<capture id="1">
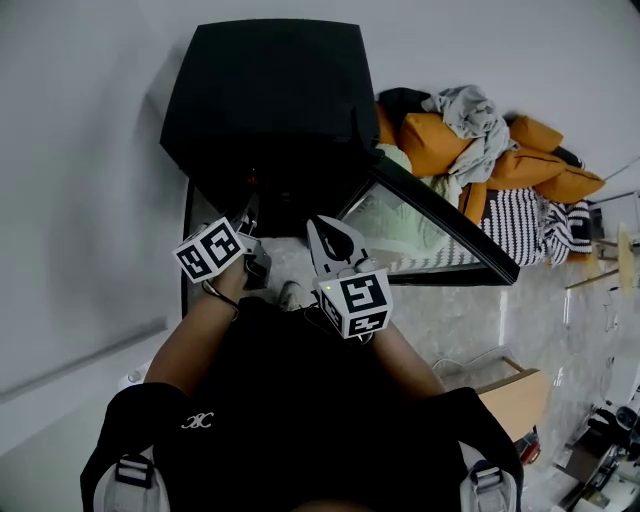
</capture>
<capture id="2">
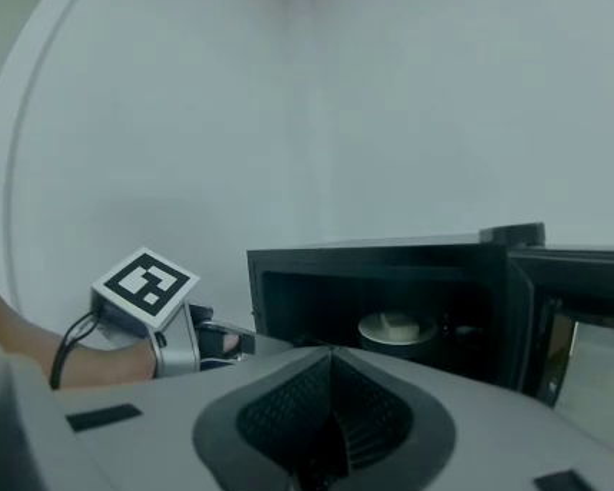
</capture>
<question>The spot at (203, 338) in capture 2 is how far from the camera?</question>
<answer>Around 16.6 centimetres</answer>
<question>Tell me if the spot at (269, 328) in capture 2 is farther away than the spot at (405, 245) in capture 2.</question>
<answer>Yes</answer>
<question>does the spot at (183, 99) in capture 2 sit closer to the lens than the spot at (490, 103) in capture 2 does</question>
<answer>No</answer>
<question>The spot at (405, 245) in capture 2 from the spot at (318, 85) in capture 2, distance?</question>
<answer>Around 92.7 centimetres</answer>
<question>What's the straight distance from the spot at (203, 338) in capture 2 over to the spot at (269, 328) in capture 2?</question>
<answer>Around 19.9 centimetres</answer>
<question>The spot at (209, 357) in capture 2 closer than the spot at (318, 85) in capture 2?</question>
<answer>Yes</answer>
